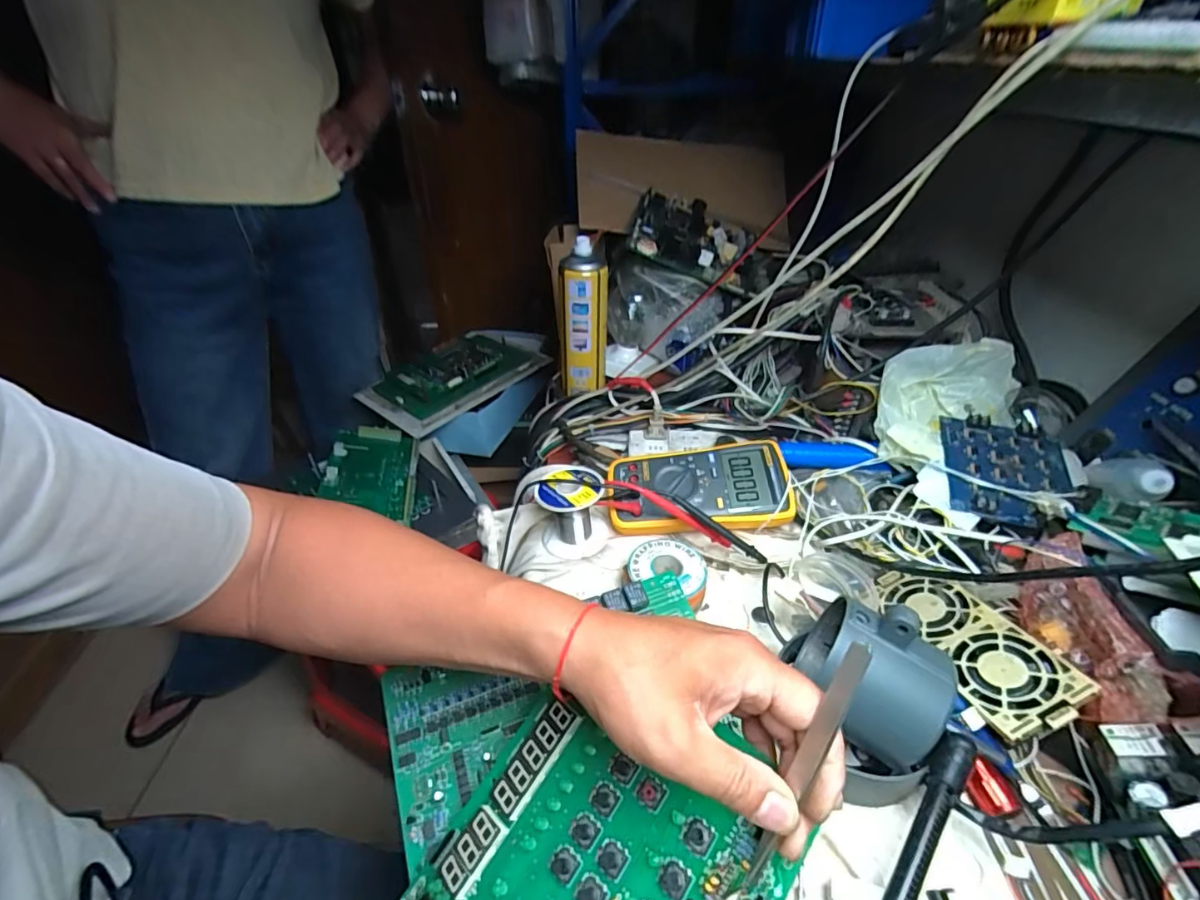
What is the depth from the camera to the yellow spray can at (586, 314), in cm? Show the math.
Edges: (581, 231), (581, 394)
Physical size across the line of sight ≈ 22.1 cm
Size in pixels = 394 - 231 = 163 px
Focal length ≈ 520 px
Depth = focal length × physical size / size in pixels = 520 × 22.1 / 163 = 70.5 cm
